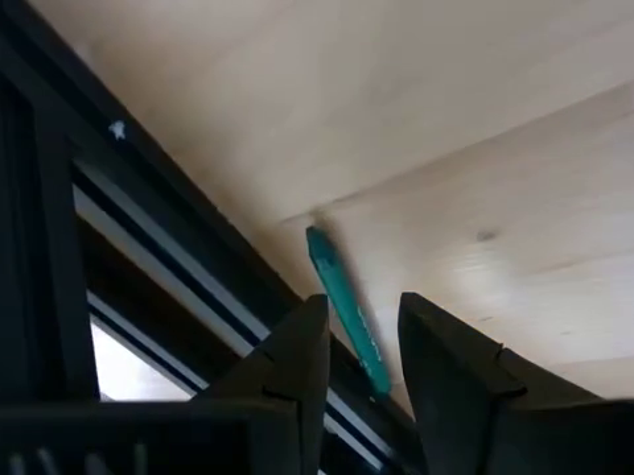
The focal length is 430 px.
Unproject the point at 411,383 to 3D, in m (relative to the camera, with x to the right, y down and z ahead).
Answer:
(0.020, 0.030, 0.088)

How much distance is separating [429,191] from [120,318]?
0.406 ft

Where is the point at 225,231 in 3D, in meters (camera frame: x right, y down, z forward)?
(-0.030, -0.002, 0.140)

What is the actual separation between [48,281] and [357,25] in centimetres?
8.7

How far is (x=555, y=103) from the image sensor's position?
0.302 feet

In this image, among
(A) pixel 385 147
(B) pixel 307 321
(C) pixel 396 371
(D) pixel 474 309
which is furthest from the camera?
(C) pixel 396 371

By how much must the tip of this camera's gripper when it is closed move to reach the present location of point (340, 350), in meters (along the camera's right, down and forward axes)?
(-0.002, 0.025, 0.062)

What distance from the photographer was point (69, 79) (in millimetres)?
111

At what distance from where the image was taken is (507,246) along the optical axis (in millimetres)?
121

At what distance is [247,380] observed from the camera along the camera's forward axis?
6.2cm

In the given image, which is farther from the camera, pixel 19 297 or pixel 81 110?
pixel 81 110

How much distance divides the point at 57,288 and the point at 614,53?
12.5cm

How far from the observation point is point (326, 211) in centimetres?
13.0

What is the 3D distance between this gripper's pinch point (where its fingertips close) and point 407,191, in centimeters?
3.6

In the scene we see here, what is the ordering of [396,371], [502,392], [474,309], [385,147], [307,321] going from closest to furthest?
[502,392] → [307,321] → [385,147] → [474,309] → [396,371]

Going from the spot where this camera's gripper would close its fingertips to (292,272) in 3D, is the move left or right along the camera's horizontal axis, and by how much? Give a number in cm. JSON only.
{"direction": "left", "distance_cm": 2.0}

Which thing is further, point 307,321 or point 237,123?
point 237,123

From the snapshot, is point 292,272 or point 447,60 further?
point 292,272

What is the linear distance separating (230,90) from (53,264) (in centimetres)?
5.9

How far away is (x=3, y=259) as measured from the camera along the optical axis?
8.8cm

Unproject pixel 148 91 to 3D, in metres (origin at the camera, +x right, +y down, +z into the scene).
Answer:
(-0.046, -0.040, 0.116)

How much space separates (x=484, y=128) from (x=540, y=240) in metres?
0.039

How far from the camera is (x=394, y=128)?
10.6 cm

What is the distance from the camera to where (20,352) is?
8.5 cm

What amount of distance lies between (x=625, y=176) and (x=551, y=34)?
0.130 ft

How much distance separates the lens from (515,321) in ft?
0.465

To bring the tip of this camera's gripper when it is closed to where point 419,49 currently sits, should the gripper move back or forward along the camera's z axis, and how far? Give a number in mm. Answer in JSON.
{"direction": "back", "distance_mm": 17}
